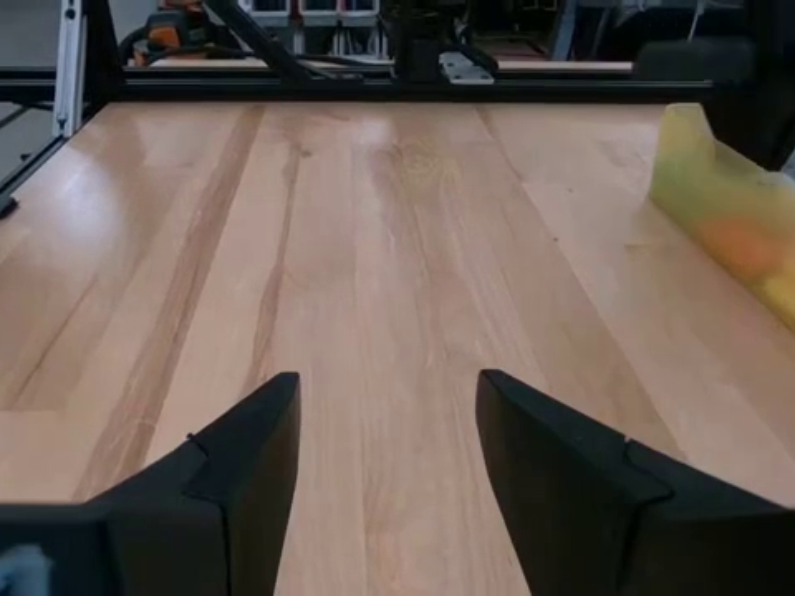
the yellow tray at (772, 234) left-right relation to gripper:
right
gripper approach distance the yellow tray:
20.7 centimetres
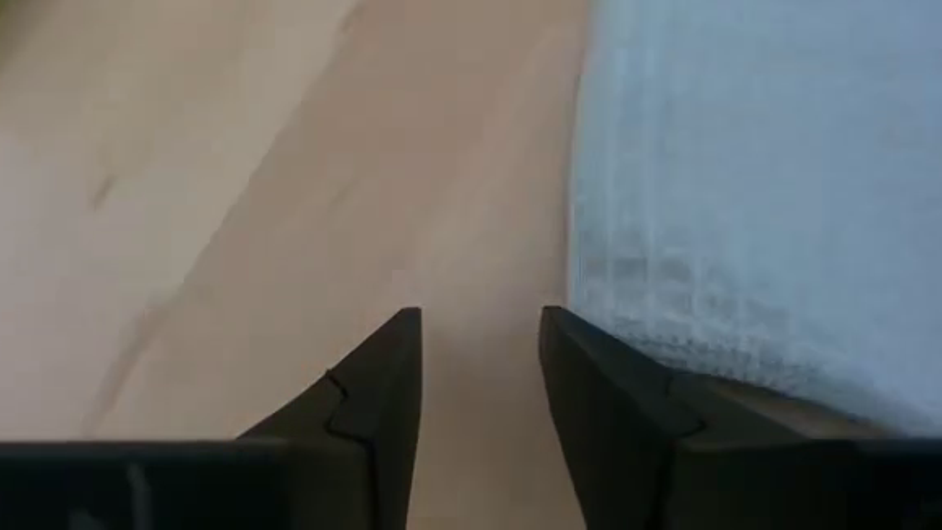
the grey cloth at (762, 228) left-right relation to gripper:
right
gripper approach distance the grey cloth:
1.4 centimetres
